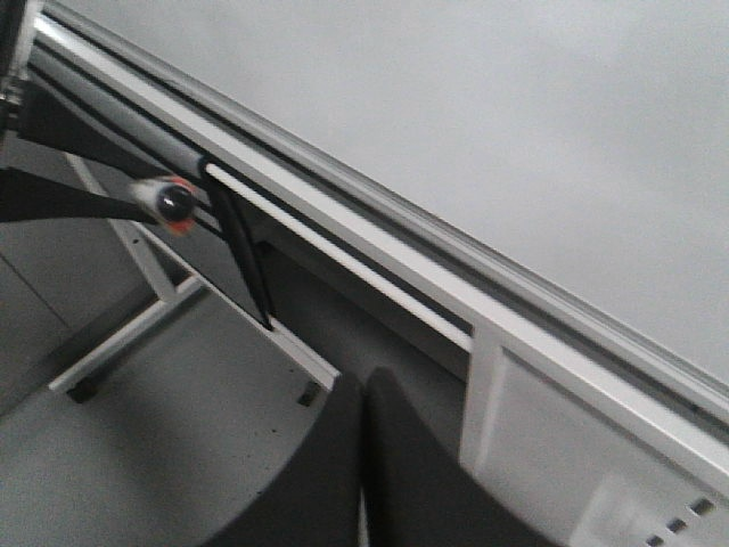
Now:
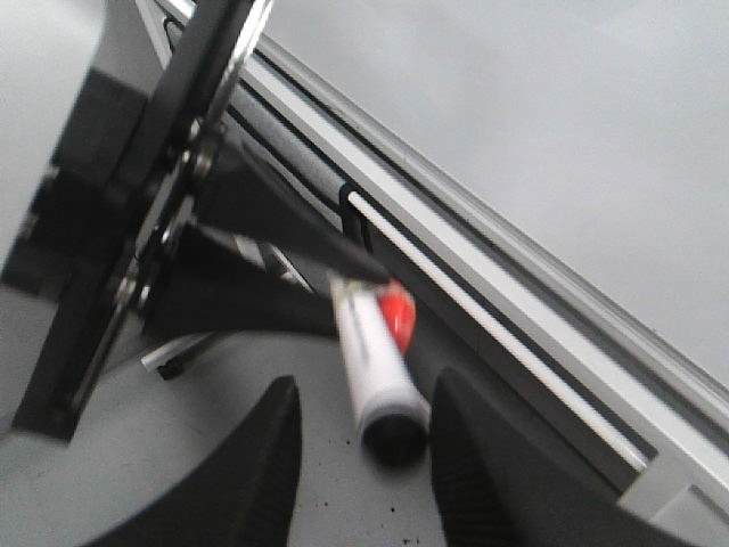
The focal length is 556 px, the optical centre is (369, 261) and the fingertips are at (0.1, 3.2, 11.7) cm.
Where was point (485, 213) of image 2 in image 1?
[324, 159]
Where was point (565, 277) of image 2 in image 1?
[389, 199]
